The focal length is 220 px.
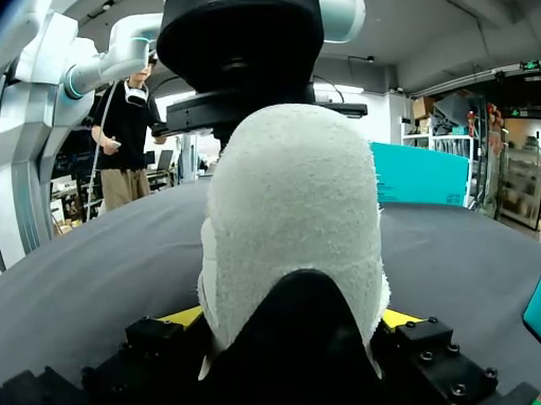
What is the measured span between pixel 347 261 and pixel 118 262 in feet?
0.85

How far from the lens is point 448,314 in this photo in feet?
0.35

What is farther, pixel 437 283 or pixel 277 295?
pixel 437 283

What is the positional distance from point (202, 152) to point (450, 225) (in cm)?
491.5

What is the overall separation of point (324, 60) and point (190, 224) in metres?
5.41

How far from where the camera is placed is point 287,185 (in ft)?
0.21

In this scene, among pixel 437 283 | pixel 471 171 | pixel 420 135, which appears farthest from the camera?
pixel 420 135

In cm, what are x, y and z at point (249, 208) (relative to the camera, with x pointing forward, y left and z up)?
(6.5, 0.6, -0.2)

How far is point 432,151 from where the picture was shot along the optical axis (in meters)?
0.41

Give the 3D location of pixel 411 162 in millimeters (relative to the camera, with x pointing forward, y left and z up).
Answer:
(425, -313, 100)

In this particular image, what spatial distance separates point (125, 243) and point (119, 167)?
4.227 feet

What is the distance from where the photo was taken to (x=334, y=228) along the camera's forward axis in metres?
0.06

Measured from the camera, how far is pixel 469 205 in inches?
90.73

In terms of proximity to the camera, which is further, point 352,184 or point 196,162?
point 196,162

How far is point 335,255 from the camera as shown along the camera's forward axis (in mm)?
62

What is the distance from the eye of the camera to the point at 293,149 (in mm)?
64

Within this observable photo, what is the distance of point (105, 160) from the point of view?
1138 mm

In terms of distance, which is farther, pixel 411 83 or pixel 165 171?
pixel 411 83

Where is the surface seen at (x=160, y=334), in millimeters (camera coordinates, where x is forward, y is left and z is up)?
(60, 40, -44)

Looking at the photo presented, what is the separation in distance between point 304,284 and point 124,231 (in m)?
0.38

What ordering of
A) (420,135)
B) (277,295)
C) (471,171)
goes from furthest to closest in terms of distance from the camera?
(420,135), (471,171), (277,295)

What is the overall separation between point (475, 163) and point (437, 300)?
350.3 cm

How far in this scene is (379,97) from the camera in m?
4.45
